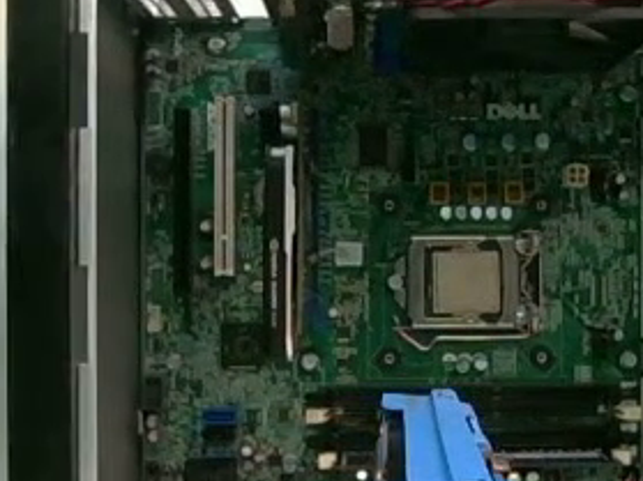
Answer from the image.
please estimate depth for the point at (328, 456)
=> about 0.429 m
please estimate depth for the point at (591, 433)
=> about 0.434 m
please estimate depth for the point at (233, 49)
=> about 0.451 m
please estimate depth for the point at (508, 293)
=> about 0.436 m
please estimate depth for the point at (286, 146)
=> about 0.382 m
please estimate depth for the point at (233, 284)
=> about 0.447 m
